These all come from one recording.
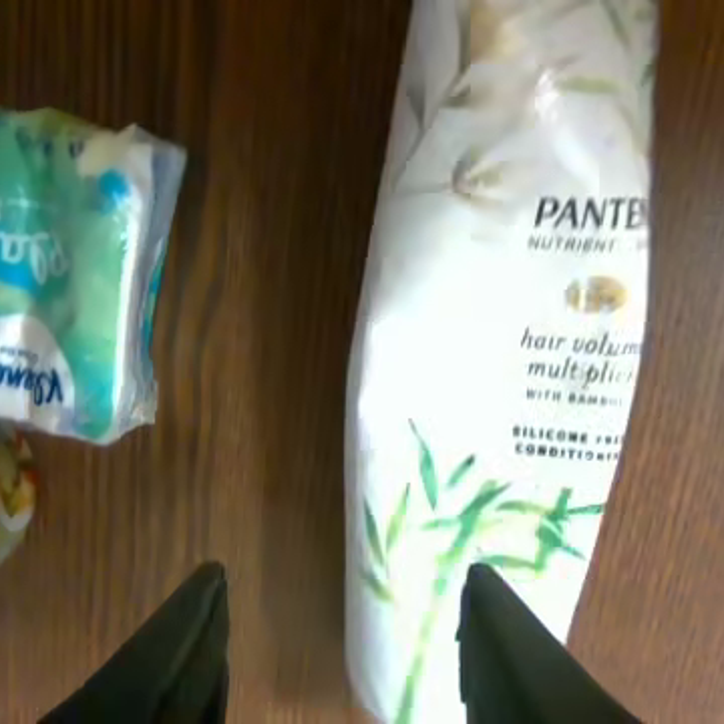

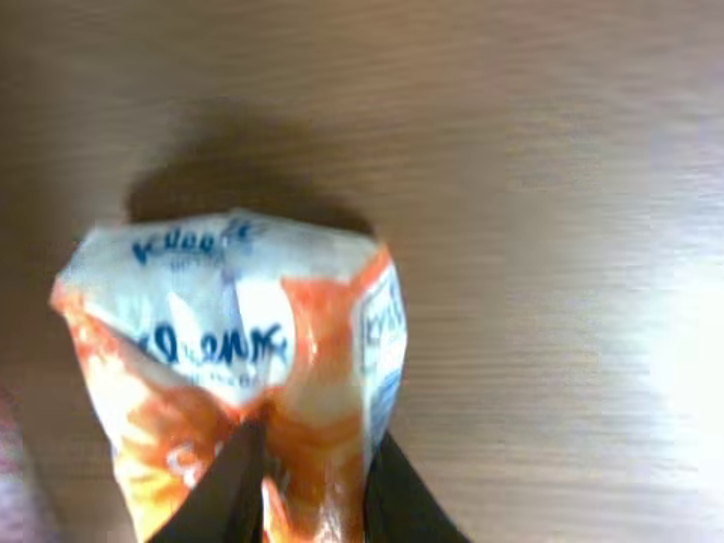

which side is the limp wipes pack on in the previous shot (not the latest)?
Left.
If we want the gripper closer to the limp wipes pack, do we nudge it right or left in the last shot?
Left.
